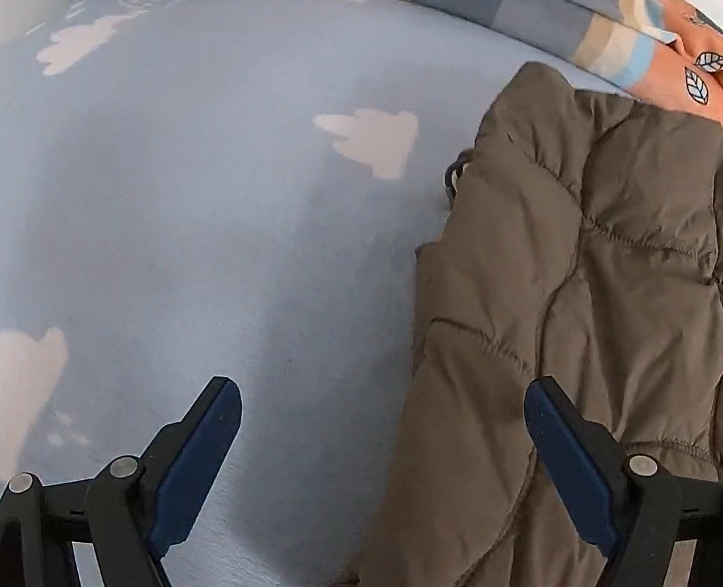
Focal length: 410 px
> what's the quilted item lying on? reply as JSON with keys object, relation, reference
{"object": "brown quilted item", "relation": "on", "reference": "blue sheet"}
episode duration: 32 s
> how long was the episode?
The episode lasted 32 s.
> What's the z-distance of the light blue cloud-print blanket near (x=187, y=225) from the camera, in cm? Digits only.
23
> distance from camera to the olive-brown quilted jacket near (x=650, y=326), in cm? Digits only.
13
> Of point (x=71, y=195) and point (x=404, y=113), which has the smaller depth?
point (x=71, y=195)
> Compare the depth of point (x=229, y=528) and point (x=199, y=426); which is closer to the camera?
point (x=199, y=426)
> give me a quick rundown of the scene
A brown quilted garment lies on a light blue cloth with pale cloud-like shapes. Another fabric with orange, blue and tan areas and a leaf print is at the top right. Two dark gripper fingers with blue pads reach in from the bottom.
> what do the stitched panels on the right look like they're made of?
They look like a padded, slightly shiny synthetic fabric.
